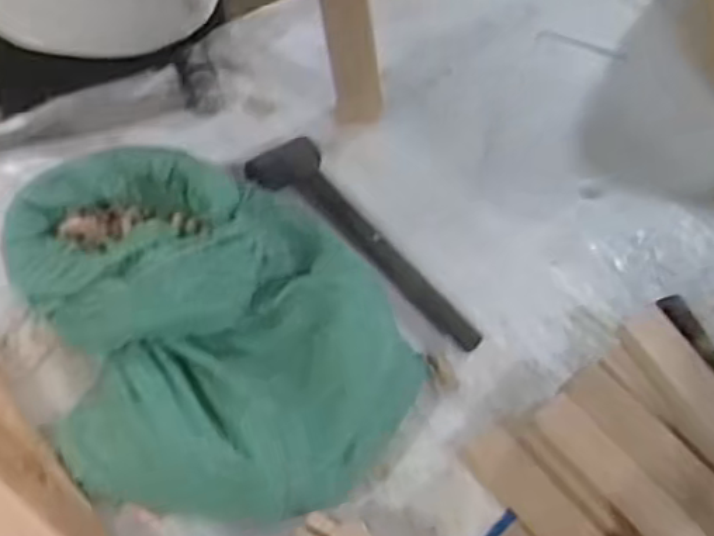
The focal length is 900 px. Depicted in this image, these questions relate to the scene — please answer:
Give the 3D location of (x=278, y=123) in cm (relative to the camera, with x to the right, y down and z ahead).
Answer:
(-10.2, -18.8, 116.8)

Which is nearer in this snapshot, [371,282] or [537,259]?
[371,282]

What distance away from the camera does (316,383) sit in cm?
84.5

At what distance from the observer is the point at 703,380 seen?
876 millimetres

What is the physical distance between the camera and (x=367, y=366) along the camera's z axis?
845 mm

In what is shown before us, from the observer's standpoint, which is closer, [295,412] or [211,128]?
[295,412]

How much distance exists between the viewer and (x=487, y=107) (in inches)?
47.08

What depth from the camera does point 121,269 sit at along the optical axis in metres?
0.798

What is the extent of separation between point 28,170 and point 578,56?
2.293 feet

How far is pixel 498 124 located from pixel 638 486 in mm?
537

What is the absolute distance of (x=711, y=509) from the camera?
0.808 metres

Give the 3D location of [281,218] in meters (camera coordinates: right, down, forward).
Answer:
(-0.083, -0.054, 0.989)

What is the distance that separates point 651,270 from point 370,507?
0.448m

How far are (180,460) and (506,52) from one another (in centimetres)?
72.2

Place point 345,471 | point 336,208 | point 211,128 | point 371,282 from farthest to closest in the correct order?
1. point 211,128
2. point 336,208
3. point 371,282
4. point 345,471

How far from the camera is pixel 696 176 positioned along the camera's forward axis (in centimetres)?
108.0

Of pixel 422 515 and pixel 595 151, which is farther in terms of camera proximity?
pixel 595 151

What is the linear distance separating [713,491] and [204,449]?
455 millimetres

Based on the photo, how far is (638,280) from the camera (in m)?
1.062

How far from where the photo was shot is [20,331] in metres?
0.895

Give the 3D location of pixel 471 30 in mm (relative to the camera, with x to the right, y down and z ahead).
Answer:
(152, -316, 1207)

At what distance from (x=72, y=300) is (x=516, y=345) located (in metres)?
0.481

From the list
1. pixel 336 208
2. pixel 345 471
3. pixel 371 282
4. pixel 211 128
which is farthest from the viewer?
pixel 211 128
